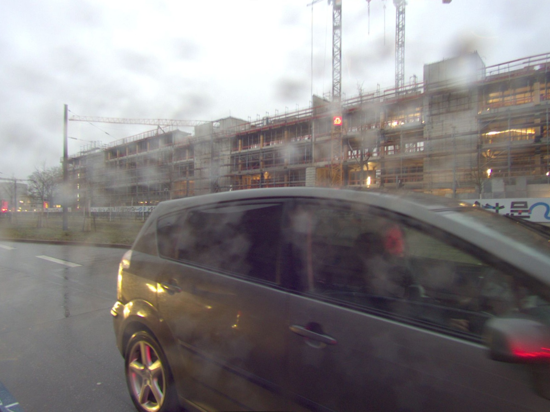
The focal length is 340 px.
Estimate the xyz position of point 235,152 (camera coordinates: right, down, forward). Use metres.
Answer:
(-7.39, -9.77, 64.39)

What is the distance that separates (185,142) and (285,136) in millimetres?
28012

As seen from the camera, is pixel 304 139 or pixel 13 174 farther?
pixel 304 139

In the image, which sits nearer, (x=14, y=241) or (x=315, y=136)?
(x=14, y=241)

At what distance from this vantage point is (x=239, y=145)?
210ft

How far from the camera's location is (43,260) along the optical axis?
32.2 ft

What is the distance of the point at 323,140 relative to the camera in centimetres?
5246

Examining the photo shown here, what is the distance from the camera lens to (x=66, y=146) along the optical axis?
26319 millimetres

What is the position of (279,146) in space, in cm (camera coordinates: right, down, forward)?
(68, -985, 5793)

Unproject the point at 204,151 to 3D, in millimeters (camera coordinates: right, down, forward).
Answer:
(-14649, -10998, 70356)

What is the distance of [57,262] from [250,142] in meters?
61.4

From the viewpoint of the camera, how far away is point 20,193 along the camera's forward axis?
3611cm

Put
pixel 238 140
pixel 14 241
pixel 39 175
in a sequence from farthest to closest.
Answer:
1. pixel 238 140
2. pixel 39 175
3. pixel 14 241

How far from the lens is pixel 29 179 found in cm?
2835

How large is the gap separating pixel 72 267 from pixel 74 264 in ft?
2.66

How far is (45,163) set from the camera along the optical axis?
2926 centimetres

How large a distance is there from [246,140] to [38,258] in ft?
189

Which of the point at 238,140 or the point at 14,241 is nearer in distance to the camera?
the point at 14,241

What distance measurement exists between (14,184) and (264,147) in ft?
121

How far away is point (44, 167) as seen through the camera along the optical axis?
95.9 ft

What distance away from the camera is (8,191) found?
115 feet

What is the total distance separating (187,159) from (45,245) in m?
62.1

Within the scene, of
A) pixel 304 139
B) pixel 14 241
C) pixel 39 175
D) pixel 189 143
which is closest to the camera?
pixel 14 241
